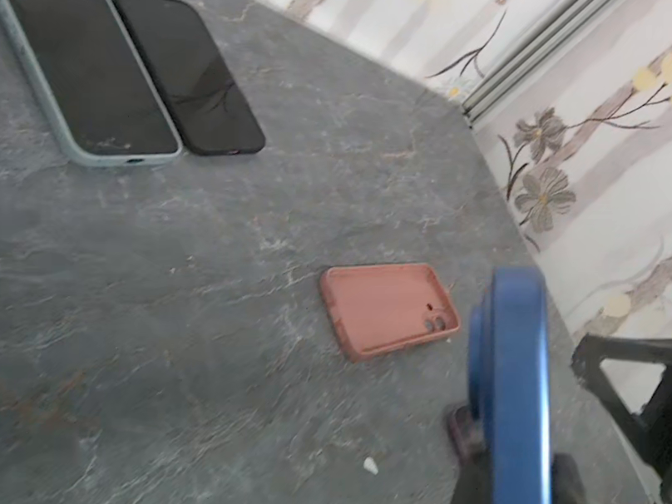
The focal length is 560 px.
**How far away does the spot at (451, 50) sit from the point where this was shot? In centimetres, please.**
87.0 centimetres

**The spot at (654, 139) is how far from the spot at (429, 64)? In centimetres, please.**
38.0 centimetres

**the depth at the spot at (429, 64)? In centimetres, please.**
88.5 centimetres

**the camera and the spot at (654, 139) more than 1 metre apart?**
no

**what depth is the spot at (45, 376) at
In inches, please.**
13.5 inches

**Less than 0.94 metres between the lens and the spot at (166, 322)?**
yes

